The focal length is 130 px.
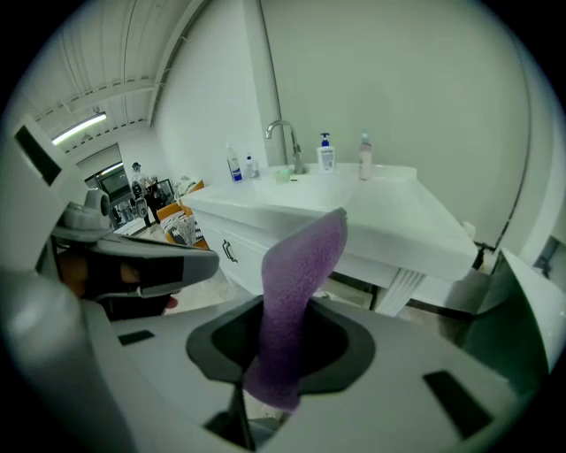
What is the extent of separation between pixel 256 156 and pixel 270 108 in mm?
327

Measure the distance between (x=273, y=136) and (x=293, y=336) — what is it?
965 mm

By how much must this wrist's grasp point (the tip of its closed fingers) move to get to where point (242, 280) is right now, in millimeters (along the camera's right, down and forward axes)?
(-234, 254, 631)

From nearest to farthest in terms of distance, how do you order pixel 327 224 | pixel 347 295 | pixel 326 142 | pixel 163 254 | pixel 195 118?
pixel 163 254 < pixel 327 224 < pixel 347 295 < pixel 326 142 < pixel 195 118

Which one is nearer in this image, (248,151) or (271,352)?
(271,352)

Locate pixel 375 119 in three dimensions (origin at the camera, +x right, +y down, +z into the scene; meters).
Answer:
(0.453, -0.538, 0.474)

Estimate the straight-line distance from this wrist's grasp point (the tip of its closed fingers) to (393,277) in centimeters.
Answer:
21.3

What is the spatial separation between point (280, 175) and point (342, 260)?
513 mm

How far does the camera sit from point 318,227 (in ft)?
0.351

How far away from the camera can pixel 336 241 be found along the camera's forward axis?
105 millimetres

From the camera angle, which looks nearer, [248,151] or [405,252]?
[405,252]

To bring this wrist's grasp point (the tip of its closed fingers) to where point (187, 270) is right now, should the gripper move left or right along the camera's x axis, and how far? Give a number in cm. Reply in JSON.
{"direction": "left", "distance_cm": 6.6}

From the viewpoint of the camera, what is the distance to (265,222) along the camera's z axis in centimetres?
25.7

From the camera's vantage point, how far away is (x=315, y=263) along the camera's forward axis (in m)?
0.096

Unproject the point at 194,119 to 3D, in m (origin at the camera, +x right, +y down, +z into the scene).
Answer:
(-0.952, -1.157, 1.026)

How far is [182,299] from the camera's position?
3.020 ft

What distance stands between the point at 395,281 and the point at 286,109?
40.07 inches

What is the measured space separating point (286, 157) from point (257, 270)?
77.3 centimetres

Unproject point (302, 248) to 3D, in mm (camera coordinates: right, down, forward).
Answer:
(14, 15, 98)

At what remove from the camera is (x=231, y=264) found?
70.2 centimetres

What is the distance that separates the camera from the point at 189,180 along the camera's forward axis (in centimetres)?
168.1

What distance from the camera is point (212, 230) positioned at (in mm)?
611

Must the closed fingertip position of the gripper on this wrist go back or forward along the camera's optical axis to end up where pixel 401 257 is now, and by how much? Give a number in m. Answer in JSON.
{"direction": "forward", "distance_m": 0.023}

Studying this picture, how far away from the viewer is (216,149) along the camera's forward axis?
102.4 cm

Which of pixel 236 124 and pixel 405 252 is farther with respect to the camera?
pixel 236 124

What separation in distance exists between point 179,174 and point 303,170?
8.345 feet

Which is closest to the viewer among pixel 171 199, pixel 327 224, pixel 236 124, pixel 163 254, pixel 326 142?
pixel 163 254
